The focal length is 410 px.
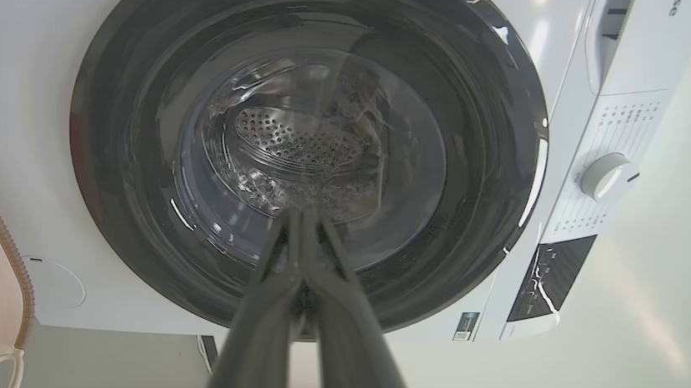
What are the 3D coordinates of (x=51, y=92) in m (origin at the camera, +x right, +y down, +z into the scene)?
(-0.330, -0.114, 0.426)

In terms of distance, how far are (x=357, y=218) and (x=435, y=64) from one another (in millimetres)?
234

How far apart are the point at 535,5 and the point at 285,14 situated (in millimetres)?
250

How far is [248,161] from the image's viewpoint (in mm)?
521

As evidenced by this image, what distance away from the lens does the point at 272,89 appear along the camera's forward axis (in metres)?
0.47

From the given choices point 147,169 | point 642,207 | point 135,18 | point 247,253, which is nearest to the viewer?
point 135,18

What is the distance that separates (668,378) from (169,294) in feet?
3.79

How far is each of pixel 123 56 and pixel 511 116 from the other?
15.93 inches

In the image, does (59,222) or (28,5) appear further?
(59,222)

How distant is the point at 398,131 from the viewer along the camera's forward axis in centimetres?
48.2

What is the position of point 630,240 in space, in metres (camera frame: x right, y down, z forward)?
(0.493, 0.080, 0.747)

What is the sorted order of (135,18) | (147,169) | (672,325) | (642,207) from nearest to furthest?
(135,18)
(147,169)
(642,207)
(672,325)

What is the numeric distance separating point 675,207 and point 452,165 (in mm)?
491

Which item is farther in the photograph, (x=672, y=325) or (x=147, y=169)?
(x=672, y=325)

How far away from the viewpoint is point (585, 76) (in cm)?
46.2

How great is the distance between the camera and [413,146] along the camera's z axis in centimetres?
48.7

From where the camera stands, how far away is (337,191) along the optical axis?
549 millimetres

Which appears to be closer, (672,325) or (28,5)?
(28,5)

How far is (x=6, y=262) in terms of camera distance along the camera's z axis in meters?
0.45

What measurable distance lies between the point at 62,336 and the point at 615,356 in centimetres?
116.6

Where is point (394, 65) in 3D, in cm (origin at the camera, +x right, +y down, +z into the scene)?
(4.9, -13.1, 42.2)

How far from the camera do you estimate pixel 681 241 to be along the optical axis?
2.476 feet

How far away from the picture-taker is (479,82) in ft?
1.38
